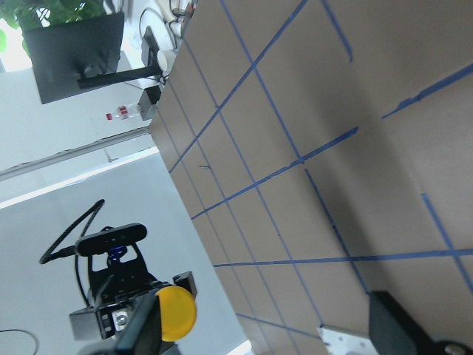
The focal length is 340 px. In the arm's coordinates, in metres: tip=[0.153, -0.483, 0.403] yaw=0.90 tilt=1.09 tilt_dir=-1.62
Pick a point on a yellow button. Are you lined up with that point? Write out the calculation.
Yellow button: at (178, 306)
Spot straight below the gripper: right of the image
Offset right in the image ~ -0.104 m
Offset up in the image ~ -0.125 m
Image right, in the arm's axes = (cos(yaw), sin(yaw)) = (cos(0.90), sin(0.90)) = (0.622, 0.783)
Image up, in the arm's axes = (-sin(yaw), cos(yaw)) = (-0.783, 0.622)
Move = offset right * image right + offset up * image up = -0.104 * (0.622, 0.783) + (-0.125) * (-0.783, 0.622) = (0.033, -0.159) m
Target = tip + move = (0.153, -0.483) + (0.033, -0.159) = (0.186, -0.642) m
Distance to move = sqrt(0.033**2 + (-0.159)**2) = 0.162 m
Lined up (within 0.02 m)? 0.162 >= 0.02, so no
